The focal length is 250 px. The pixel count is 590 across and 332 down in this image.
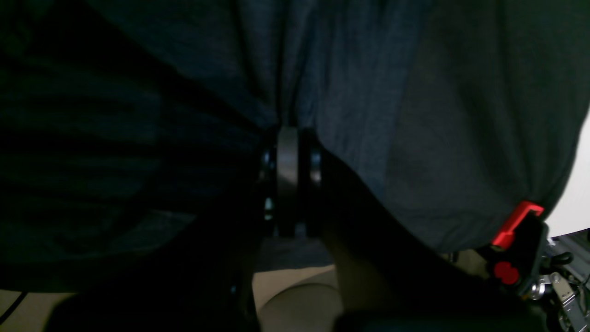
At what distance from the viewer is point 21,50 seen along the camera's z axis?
0.309ft

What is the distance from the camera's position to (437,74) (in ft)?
0.509

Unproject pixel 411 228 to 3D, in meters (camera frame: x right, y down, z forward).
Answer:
(0.100, 0.053, 0.218)

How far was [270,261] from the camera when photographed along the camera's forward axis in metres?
0.188

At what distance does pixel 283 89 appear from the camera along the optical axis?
0.130 m

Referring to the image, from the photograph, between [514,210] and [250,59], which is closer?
[250,59]

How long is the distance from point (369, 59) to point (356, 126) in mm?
37

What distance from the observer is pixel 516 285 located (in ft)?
0.815

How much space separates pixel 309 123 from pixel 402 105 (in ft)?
0.205

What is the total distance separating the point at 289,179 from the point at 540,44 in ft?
0.681

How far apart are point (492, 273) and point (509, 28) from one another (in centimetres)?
24.1

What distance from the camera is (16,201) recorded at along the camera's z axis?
0.116 meters

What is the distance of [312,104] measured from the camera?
0.138 metres

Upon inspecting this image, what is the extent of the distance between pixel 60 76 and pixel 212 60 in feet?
0.199

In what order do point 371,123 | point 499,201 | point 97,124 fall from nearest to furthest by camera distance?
point 97,124
point 371,123
point 499,201

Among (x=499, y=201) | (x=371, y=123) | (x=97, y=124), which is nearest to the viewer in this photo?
(x=97, y=124)

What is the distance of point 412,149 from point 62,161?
0.199 meters

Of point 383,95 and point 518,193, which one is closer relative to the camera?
point 383,95

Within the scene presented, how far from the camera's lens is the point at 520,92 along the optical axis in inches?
7.23

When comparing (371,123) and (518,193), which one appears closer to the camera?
(371,123)

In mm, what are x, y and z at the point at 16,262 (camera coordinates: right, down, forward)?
(-146, 50, 129)

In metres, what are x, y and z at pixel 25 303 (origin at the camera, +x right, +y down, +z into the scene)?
(-0.155, 0.079, 0.142)

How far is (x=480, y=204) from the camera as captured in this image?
232 millimetres
